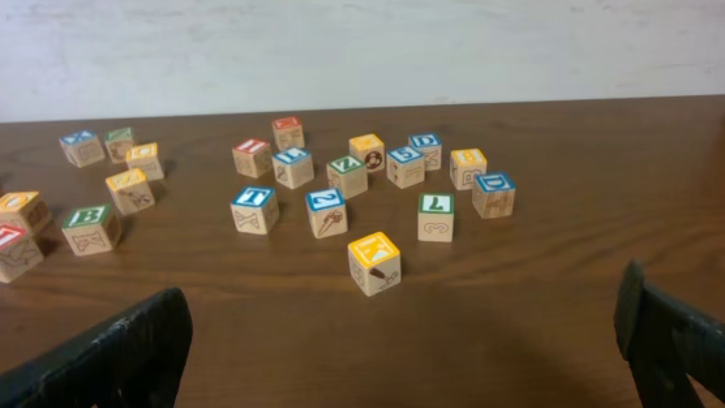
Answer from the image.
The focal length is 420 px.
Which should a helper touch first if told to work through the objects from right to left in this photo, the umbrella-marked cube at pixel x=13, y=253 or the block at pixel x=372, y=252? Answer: the block
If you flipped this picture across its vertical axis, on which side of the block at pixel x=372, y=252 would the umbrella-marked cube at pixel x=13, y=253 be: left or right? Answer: right
